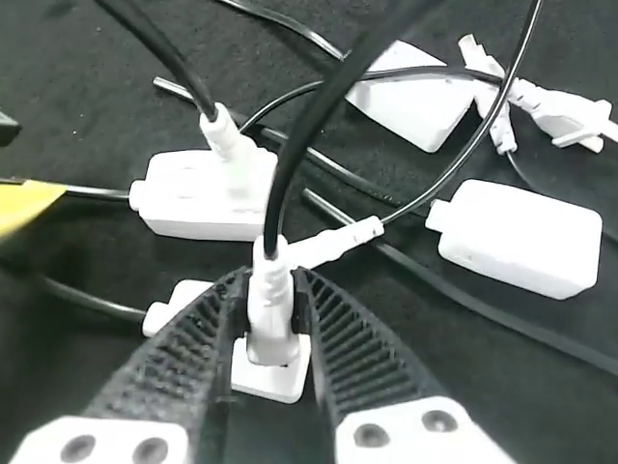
The distance separating the white plug at (269, 319) and point (137, 319) is roughly 6.7 cm.
The distance separating the outlet blocks at (208, 198) and point (148, 260) is roughly 3.6 cm.
The distance separating point (574, 414) and point (503, 110) is roughly 11.4 cm.
The distance separating point (263, 174) and point (172, 449) is roughly 9.8 cm.
The depth of the white plug at (269, 319) is 11.7 cm.
